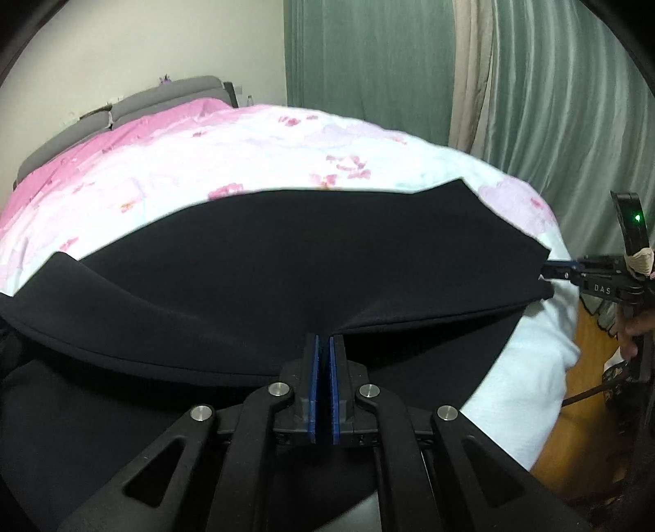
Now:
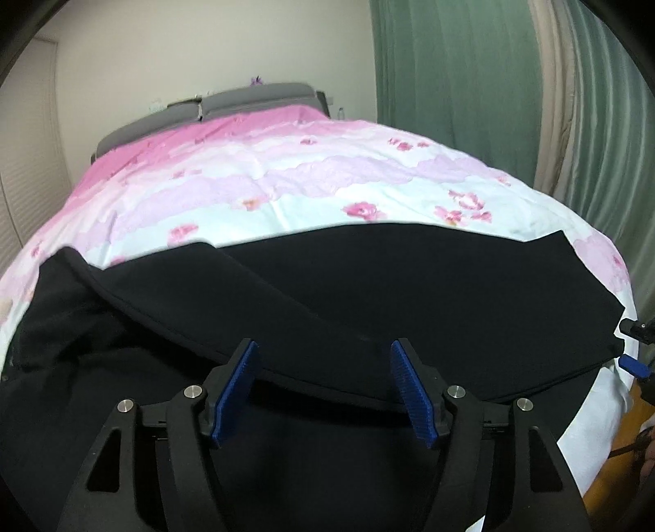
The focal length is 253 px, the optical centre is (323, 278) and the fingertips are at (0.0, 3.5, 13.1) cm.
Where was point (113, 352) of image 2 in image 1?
[19, 369]
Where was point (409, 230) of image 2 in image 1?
[266, 199]
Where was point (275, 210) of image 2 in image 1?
[146, 208]
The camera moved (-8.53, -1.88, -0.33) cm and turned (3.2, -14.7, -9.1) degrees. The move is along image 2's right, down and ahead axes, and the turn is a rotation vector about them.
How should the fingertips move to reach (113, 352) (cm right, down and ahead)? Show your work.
Match in image 1: (19, 369)
Lens distortion: too large to triangulate
Depth ≈ 15.2 cm
Right of the camera ≈ -17.8 cm
Down from the camera ≈ 6.2 cm
From the fingertips = (right, down, depth) - fingertips = (-17.8, 6.2, 15.2) - (0.0, 3.5, 13.1) = (-17.8, 2.7, 2.1) cm
If I closed now, would that point be between the fingertips? no
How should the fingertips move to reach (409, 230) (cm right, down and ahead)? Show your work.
Match in image 1: (266, 199)
Lens distortion: too large to triangulate
Depth ≈ 26.0 cm
Right of the camera ≈ 9.3 cm
Down from the camera ≈ -5.3 cm
From the fingertips = (right, down, depth) - fingertips = (9.3, -5.3, 26.0) - (0.0, 3.5, 13.1) = (9.3, -8.8, 12.9) cm
If I closed now, would that point be between the fingertips? no
